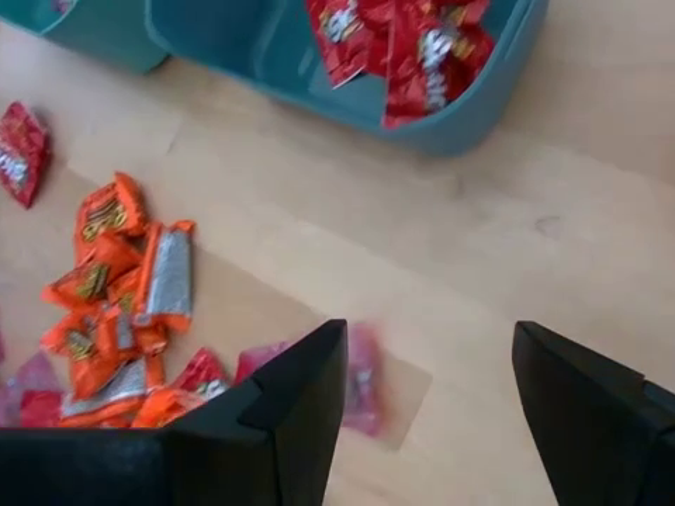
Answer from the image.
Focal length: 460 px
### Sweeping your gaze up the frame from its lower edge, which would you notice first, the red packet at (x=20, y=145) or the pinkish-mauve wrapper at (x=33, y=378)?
the pinkish-mauve wrapper

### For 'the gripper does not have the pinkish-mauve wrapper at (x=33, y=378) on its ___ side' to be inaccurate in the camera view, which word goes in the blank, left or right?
left

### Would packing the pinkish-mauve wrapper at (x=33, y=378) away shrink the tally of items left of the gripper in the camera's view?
yes

